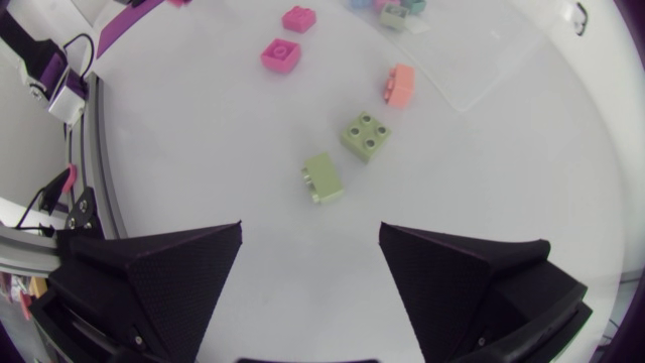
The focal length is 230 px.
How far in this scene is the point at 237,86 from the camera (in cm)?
23.3

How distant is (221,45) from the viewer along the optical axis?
0.259 metres

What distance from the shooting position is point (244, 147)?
0.209 metres

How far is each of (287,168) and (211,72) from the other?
0.164 metres

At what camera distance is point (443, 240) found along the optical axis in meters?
0.061

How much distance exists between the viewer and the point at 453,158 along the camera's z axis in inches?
7.57

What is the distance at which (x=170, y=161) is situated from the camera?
0.211 meters

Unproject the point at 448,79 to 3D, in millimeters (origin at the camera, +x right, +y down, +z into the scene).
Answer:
(159, -107, 221)

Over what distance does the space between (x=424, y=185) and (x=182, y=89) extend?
29.1 centimetres

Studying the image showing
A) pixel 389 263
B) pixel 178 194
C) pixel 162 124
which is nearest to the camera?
pixel 389 263

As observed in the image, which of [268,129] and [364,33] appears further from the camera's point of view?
[364,33]

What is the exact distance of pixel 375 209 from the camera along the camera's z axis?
0.184 m

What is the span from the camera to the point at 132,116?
238mm

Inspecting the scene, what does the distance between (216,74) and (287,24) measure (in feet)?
0.359

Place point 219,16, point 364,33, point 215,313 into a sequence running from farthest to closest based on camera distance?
point 219,16
point 364,33
point 215,313

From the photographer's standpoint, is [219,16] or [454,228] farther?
[219,16]

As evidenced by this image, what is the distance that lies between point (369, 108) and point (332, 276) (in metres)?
0.157

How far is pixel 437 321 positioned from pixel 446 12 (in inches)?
16.38

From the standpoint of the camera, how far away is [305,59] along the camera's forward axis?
23.8cm

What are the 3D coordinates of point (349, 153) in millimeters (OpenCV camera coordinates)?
(32, -14, 201)

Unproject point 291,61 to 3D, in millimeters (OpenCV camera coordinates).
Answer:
(-23, -114, 220)

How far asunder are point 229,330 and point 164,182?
0.526ft
